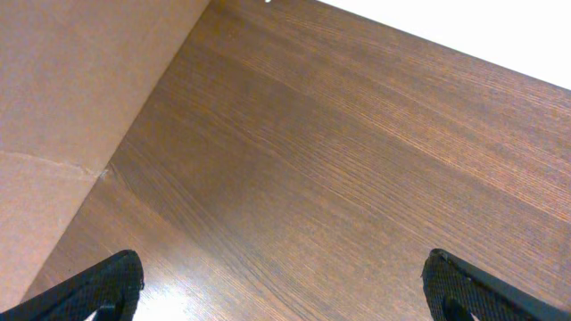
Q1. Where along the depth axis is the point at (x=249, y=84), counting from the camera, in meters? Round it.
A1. about 0.47m

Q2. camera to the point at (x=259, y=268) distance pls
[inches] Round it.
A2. about 16in

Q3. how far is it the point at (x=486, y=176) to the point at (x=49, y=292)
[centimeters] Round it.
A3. about 42cm

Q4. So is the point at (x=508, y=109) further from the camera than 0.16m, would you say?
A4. yes

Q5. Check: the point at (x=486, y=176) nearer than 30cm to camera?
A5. no

